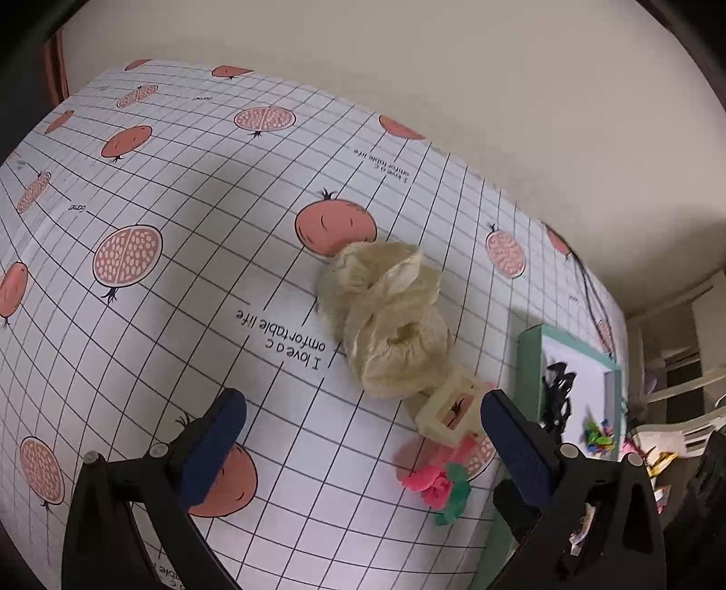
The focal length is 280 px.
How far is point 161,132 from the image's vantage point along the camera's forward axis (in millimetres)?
207

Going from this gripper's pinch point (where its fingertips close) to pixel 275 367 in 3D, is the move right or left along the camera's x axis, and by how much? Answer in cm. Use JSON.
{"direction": "left", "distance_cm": 5.7}

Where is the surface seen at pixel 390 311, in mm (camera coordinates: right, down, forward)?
(17, -1, 165)

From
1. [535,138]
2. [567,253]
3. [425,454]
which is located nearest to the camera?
[425,454]

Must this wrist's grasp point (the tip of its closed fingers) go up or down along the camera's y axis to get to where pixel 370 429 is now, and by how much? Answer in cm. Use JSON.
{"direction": "down", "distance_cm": 4.6}

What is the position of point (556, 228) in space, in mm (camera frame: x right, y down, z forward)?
(338, -146, 383)

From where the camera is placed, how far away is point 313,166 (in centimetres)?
24.5

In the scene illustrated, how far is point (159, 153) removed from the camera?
0.652 ft

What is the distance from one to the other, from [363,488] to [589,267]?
54.9cm

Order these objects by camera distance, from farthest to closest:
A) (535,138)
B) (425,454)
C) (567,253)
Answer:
(567,253) → (535,138) → (425,454)

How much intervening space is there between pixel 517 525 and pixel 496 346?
0.177 meters

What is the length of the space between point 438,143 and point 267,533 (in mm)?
483

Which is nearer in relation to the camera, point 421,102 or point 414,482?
point 414,482

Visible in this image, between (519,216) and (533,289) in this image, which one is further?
(519,216)

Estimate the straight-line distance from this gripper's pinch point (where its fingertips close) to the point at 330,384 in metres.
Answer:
0.059

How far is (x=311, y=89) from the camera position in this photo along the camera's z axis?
0.296 m

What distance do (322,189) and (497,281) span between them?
199 mm

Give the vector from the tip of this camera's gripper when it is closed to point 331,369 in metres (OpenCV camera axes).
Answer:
(-0.021, 0.004, 0.057)

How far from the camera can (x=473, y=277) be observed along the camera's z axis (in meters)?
0.258

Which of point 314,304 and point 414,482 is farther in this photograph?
point 314,304

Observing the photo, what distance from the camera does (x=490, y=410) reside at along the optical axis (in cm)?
9.6

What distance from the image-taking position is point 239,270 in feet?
0.624

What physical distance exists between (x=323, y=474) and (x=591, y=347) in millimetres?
324

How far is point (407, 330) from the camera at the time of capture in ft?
0.607

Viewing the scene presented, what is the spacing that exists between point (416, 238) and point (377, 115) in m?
0.206

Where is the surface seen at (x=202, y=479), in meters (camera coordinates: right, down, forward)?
(-0.048, 0.051, 0.063)

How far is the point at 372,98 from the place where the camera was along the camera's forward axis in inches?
12.47
